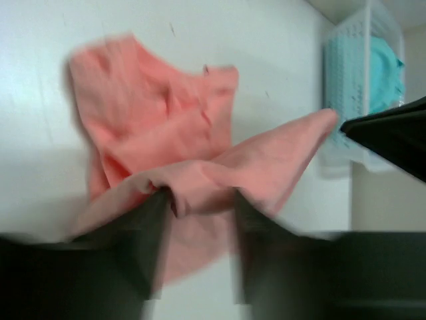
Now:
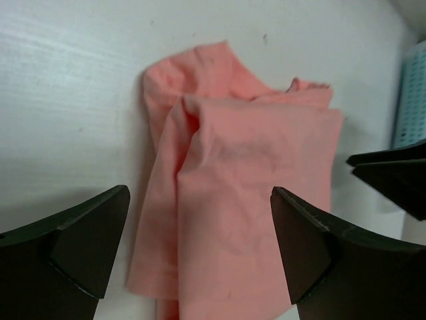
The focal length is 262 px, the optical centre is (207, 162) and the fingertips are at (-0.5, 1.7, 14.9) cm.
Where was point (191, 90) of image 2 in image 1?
[106, 73]
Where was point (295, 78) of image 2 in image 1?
[205, 64]
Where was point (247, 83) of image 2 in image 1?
[157, 67]
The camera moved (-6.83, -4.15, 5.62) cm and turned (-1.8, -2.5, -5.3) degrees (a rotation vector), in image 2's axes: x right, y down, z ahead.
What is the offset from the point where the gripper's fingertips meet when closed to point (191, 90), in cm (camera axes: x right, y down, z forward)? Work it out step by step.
In image 1: (106, 73)
Lens distortion: small
With the camera's turn undone = (106, 73) rotated by (1.8, 2.5, 5.3) degrees = (127, 57)
Disparity in x = 127 − 191 = -64 px
Pixels from centre = 127 − 207 = -80 px
Depth = (focal length × move right − pixels from centre × move ahead) ÷ disparity = (262 × (-6.83) − (-80) × 5.62) ÷ (-64) = (-1789.46 − (-449.6)) ÷ (-64) = -1339.86 ÷ (-64) = 20.9 cm
Right of the camera = (x − centre x) × depth ÷ focal length = (191 − 207) × 20.9 ÷ 262 = -1.3 cm
Down from the camera = (y − centre y) × depth ÷ focal length = (90 − 162) × 20.9 ÷ 262 = -5.7 cm
From the fingertips = (right, down, depth) − fingertips = (-1.3, -5.7, 20.9) − (-0.5, 1.7, 14.9) = (-0.8, -7.4, 6.0) cm
Between the fingers? no
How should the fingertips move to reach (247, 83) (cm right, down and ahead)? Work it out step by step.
In image 1: (157, 67)
Lens distortion: small
With the camera's turn undone = (157, 67) rotated by (1.8, 2.5, 5.3) degrees = (178, 55)
Disparity in x = 178 − 247 = -69 px
Pixels from centre = 178 − 207 = -29 px
Depth = (focal length × move right − pixels from centre × move ahead) ÷ disparity = (262 × (-6.83) − (-29) × 5.62) ÷ (-69) = (-1789.46 − (-162.98)) ÷ (-69) = -1626.48 ÷ (-69) = 23.6 cm
Right of the camera = (x − centre x) × depth ÷ focal length = (247 − 207) × 23.6 ÷ 262 = 3.6 cm
Down from the camera = (y − centre y) × depth ÷ focal length = (83 − 162) × 23.6 ÷ 262 = -7.1 cm
From the fingertips = (right, down, depth) − fingertips = (3.6, -7.1, 23.6) − (-0.5, 1.7, 14.9) = (4.1, -8.8, 8.7) cm
Between the fingers? no
